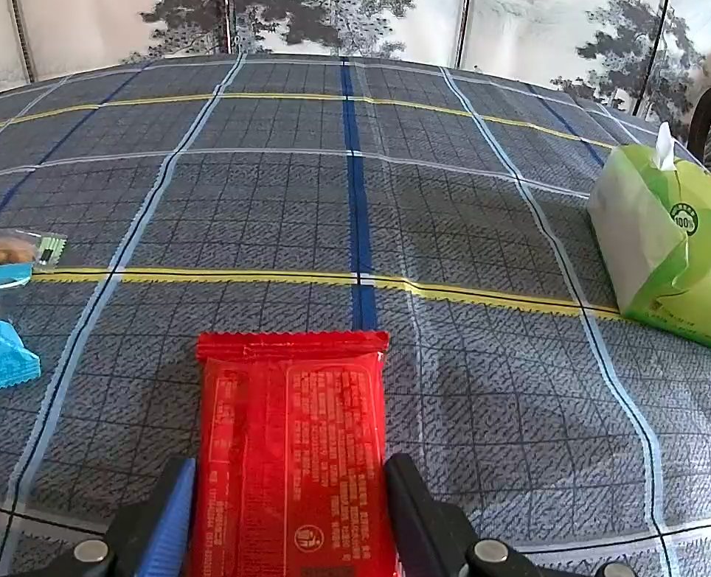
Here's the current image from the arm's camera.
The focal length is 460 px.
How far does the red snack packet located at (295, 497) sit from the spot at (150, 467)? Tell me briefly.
It's about 4.7 cm.

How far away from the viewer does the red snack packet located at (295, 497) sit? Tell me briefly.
That's 10.1 cm.

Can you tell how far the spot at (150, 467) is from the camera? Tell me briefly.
11.4 cm.

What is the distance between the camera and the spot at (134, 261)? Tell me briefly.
Its depth is about 17.8 cm.

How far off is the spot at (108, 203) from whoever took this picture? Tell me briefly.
Close to 20.9 cm.

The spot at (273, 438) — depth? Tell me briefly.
About 11.2 cm.

